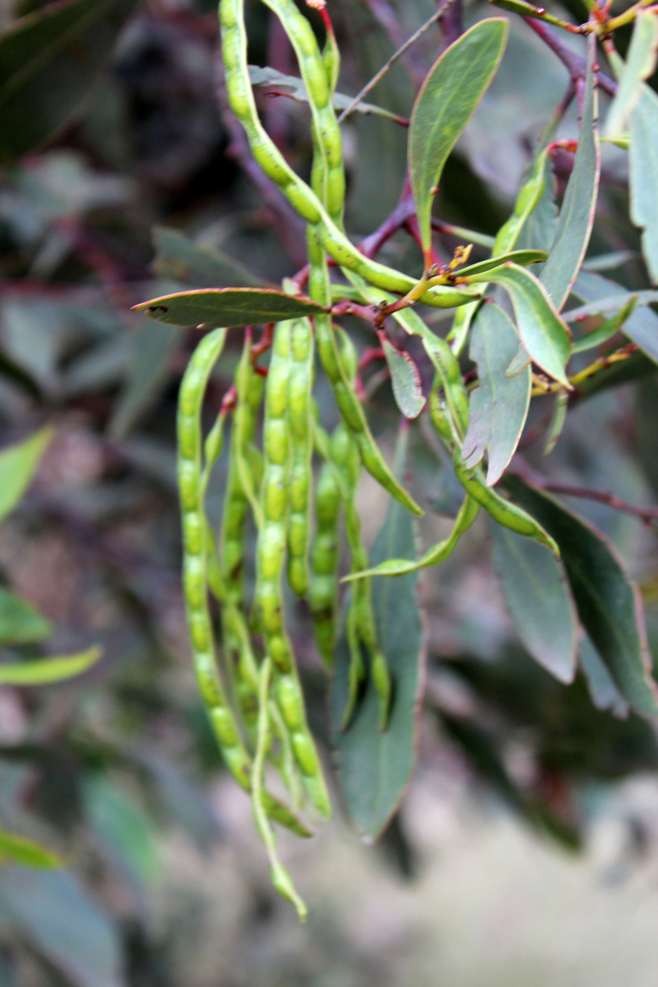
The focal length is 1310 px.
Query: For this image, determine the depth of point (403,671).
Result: From the viewpoint of this photo, point (403,671) is 25.1 cm away.
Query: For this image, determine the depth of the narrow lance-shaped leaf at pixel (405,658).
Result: From the viewpoint of this photo, the narrow lance-shaped leaf at pixel (405,658) is 25.2 cm away.
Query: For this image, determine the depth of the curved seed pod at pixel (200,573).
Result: From the viewpoint of this photo, the curved seed pod at pixel (200,573) is 23.7 cm away.
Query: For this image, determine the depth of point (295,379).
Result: From the viewpoint of this photo, point (295,379) is 21.2 cm away.
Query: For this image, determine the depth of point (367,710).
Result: From the viewpoint of this photo, point (367,710) is 25.6 cm away.
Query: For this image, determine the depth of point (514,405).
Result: From the viewpoint of this photo, point (514,405) is 19.8 cm away.
